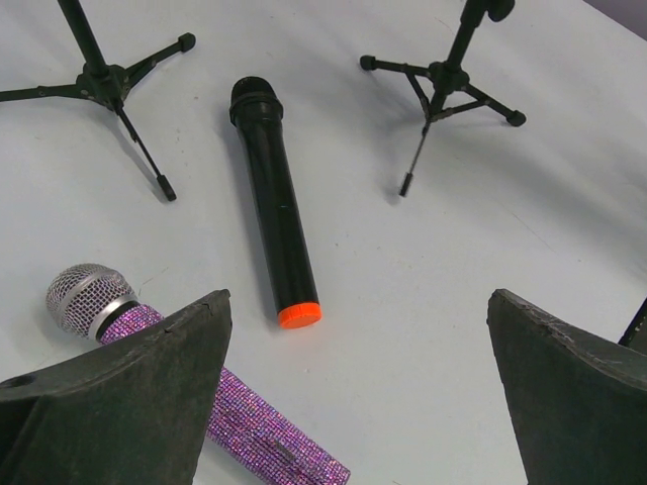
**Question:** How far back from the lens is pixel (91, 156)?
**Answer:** 41.3 centimetres

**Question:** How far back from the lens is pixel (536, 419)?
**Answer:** 10.3 centimetres

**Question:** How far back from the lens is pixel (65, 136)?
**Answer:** 42.1 centimetres

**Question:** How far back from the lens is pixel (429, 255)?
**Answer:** 39.1 centimetres

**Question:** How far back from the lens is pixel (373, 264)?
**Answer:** 38.2 centimetres

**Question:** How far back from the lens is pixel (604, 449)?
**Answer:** 7.3 centimetres

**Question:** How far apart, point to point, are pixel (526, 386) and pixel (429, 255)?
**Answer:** 28.6 centimetres

